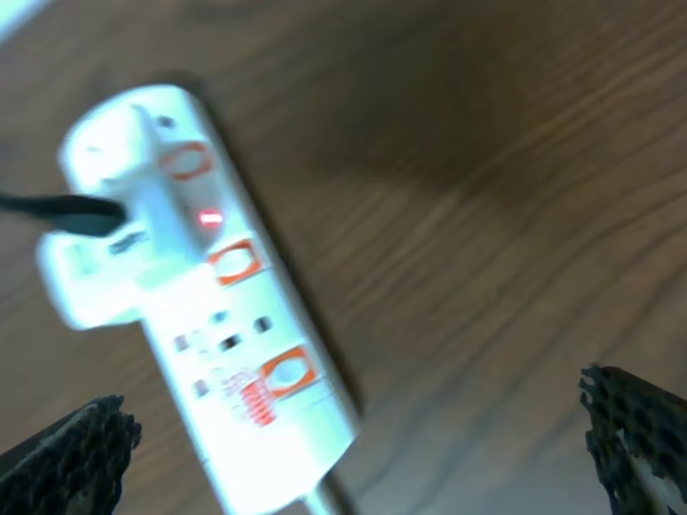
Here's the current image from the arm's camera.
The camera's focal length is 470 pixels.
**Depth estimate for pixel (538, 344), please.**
19.7 centimetres.

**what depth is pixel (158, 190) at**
19.0 centimetres.

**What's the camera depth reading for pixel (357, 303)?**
21.7 centimetres.

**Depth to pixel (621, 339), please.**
18.9 centimetres.

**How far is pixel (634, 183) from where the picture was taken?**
19.2 centimetres.

